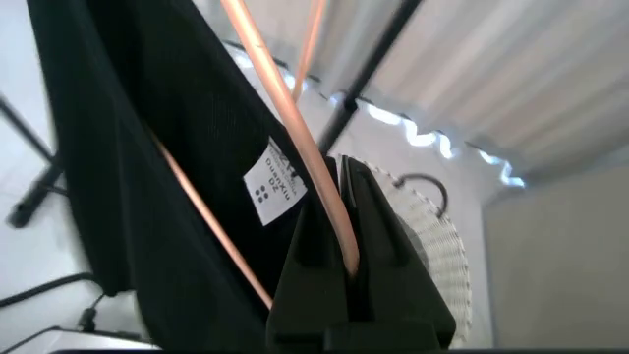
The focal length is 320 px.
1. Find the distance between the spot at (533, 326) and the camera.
I'd estimate 1102 mm.
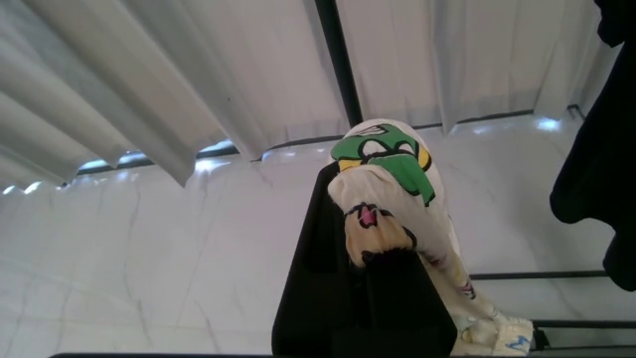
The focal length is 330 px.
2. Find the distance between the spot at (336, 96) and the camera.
I'd estimate 1399 mm.
